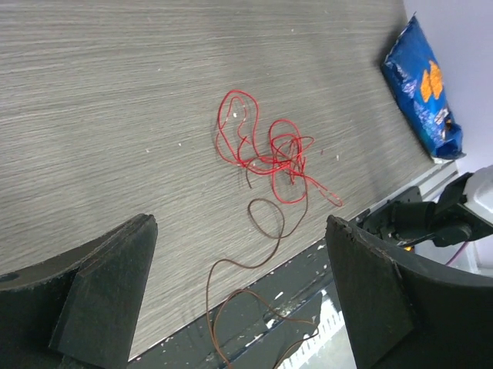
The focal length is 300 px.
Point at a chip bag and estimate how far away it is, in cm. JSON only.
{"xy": [411, 71], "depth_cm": 54.3}
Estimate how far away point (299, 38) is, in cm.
42.9
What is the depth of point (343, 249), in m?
0.123
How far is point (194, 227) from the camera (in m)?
0.310
